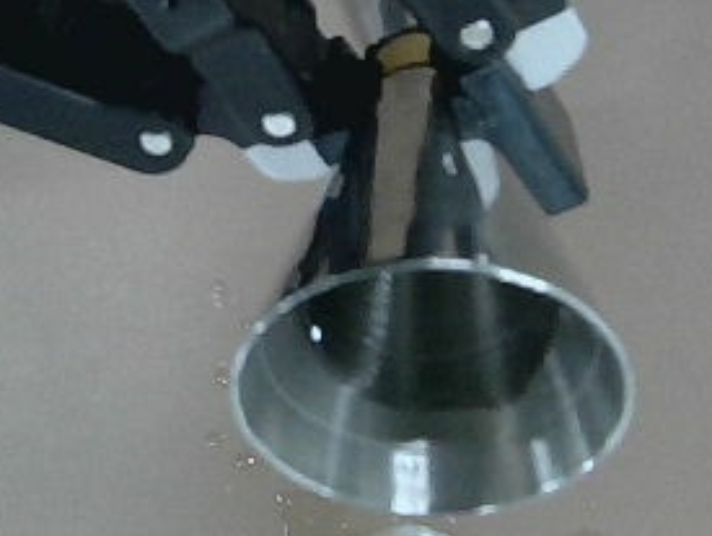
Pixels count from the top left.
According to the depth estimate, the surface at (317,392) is 159 mm from the camera.
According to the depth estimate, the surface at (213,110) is 174 mm from the camera.
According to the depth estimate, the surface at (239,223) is 336 mm from the camera.
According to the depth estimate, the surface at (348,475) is 160 mm from the camera.
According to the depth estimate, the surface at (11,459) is 373 mm from the camera.
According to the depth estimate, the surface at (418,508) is 160 mm from the camera.
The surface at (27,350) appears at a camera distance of 360 mm.
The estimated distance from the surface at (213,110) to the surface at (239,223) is 163 mm.
